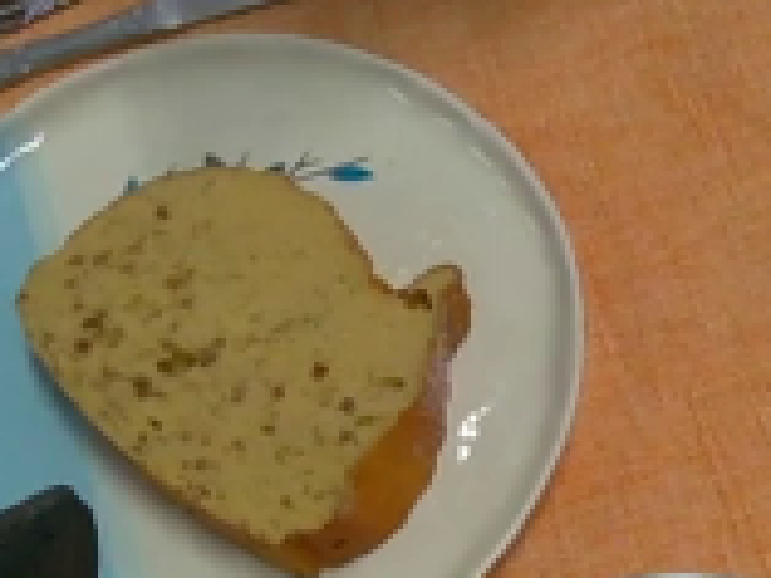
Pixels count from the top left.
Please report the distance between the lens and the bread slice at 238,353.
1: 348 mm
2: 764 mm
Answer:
1
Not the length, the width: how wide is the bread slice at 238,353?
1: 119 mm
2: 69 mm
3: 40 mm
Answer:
1
